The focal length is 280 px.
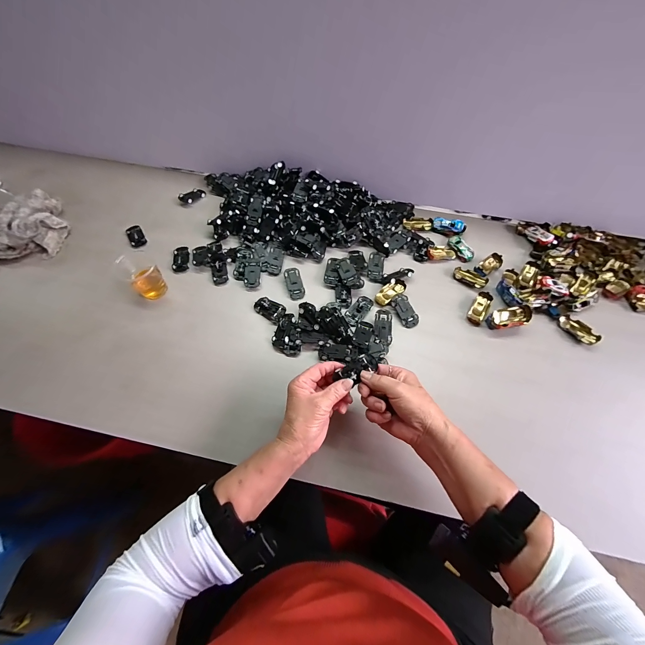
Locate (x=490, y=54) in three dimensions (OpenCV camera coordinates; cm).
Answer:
(58.8, -93.9, 99.0)

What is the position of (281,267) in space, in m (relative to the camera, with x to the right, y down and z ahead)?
(-0.081, -0.110, 0.562)

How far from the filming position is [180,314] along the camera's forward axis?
53.1cm

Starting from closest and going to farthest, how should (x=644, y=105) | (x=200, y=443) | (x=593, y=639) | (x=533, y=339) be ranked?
(x=593, y=639)
(x=200, y=443)
(x=533, y=339)
(x=644, y=105)

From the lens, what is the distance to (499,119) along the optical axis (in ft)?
3.41

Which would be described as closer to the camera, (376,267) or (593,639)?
(593,639)

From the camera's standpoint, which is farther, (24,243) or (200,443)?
(24,243)

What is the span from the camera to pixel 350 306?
0.52 meters

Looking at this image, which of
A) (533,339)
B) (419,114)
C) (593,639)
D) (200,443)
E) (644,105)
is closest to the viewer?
(593,639)

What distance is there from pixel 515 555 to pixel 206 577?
310 millimetres

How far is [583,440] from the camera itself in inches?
19.66

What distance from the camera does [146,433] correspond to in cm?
43.7

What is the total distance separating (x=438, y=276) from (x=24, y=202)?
0.84 m

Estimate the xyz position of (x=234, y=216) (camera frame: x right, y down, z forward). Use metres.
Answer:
(-0.181, -0.219, 0.584)

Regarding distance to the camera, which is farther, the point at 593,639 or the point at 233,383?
the point at 233,383

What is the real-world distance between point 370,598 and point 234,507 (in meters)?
0.18

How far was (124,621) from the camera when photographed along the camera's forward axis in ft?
0.82

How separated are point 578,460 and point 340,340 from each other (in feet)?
1.52

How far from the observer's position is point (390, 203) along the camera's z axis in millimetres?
643

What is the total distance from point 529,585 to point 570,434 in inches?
14.48

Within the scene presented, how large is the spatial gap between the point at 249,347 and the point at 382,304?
25.3 cm

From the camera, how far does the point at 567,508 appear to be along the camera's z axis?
0.46m

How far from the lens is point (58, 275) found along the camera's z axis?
55.2 cm
